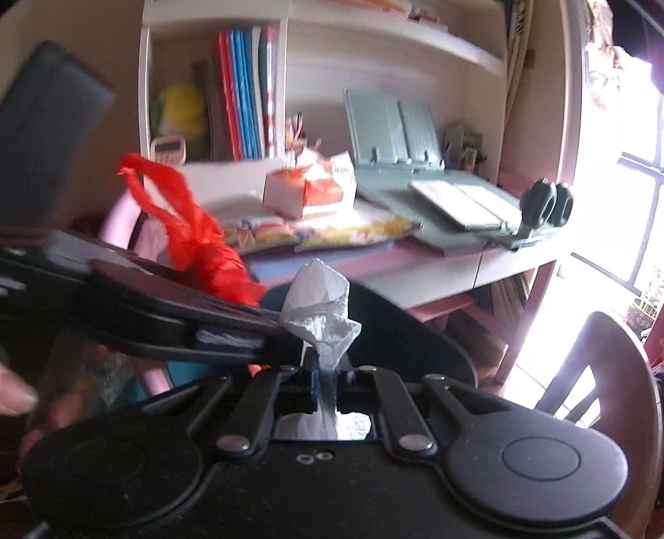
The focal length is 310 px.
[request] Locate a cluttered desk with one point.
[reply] column 477, row 261
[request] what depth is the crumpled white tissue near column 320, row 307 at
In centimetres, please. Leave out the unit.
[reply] 12.6
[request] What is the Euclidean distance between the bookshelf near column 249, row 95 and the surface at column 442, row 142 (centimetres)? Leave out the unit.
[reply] 71.0
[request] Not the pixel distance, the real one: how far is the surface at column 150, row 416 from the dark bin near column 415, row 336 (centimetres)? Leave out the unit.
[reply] 27.5
